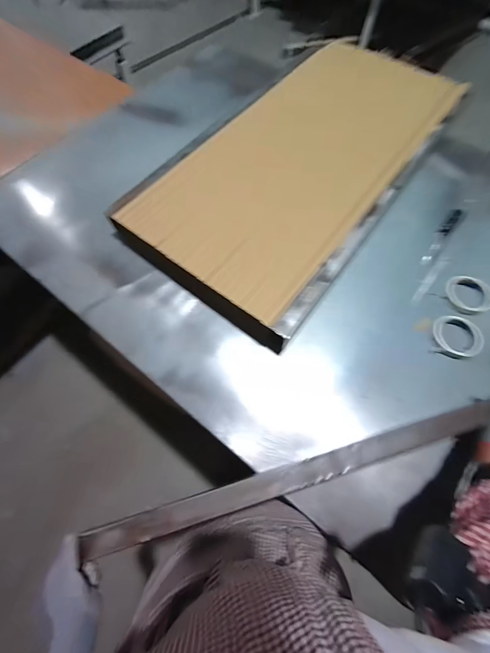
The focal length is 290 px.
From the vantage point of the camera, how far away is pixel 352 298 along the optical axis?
0.683 m

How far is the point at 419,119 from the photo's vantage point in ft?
2.509

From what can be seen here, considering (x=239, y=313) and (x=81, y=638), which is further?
(x=239, y=313)

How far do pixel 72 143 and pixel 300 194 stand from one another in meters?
0.900

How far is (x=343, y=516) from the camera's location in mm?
510

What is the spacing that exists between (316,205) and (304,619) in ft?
2.353

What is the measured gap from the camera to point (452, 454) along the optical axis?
537 mm

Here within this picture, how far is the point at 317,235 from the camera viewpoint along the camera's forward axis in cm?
66.6

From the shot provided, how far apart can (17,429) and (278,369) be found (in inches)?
58.81

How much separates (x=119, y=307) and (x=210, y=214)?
0.316m

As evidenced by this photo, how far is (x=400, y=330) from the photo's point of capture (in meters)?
0.648

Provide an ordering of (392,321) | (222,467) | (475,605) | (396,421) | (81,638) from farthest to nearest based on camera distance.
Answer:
(222,467), (392,321), (396,421), (81,638), (475,605)

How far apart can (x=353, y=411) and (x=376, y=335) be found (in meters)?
0.189

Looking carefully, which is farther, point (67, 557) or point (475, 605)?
point (67, 557)

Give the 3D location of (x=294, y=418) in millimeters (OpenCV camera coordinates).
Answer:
(101, 188, 583)

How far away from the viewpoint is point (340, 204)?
0.695 metres

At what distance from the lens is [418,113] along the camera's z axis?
772mm

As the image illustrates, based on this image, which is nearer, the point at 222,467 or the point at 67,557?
the point at 67,557

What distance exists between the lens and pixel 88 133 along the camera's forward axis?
1.025 m

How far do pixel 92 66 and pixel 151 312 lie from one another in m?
1.501

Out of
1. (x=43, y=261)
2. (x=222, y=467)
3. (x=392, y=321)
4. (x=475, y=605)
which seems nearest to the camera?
(x=475, y=605)

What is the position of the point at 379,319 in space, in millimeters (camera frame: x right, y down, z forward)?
(315, -17, 666)

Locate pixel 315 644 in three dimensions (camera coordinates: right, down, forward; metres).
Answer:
(0.045, 0.206, 0.185)
